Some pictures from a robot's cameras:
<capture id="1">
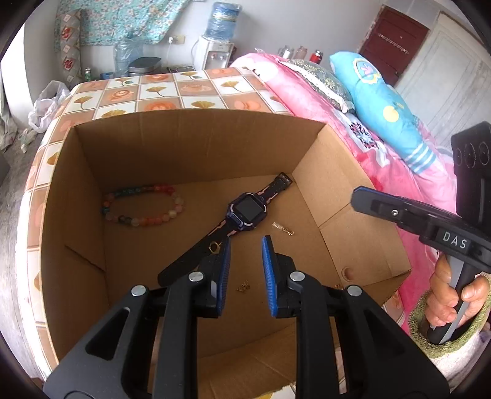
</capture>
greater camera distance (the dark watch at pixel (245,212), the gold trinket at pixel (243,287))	the dark watch
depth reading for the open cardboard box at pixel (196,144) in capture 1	0.195 metres
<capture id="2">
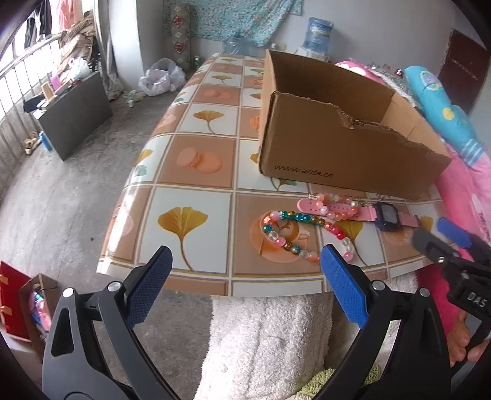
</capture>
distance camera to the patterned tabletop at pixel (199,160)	0.239 metres
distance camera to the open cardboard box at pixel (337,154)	0.193 metres
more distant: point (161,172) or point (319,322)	point (161,172)
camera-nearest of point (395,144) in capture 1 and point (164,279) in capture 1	point (164,279) in capture 1
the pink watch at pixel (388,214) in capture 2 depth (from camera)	0.208 metres
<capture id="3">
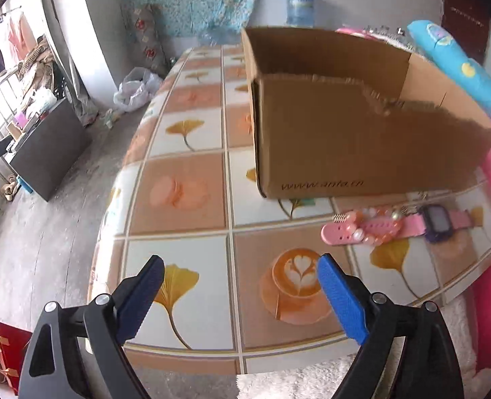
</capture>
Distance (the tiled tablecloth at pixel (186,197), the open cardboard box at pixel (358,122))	0.165 metres
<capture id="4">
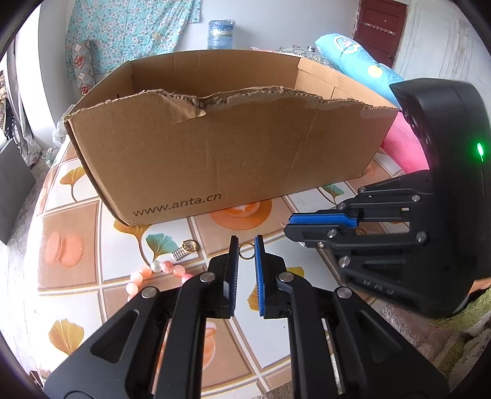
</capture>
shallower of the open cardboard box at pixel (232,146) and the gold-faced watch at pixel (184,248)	the open cardboard box
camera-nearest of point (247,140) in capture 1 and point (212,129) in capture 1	point (212,129) in capture 1
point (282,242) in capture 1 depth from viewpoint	0.237 metres
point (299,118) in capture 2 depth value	0.163 metres
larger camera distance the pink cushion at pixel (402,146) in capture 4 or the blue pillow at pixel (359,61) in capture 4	the blue pillow
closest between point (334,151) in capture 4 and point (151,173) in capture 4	point (151,173) in capture 4
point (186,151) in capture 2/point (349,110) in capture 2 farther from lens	point (349,110) in capture 2
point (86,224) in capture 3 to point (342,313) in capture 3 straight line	1.039 metres
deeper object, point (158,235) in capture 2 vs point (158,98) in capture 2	point (158,98) in capture 2
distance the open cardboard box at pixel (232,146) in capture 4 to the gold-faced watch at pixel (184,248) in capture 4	0.088 metres
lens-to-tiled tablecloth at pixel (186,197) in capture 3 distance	0.199 metres
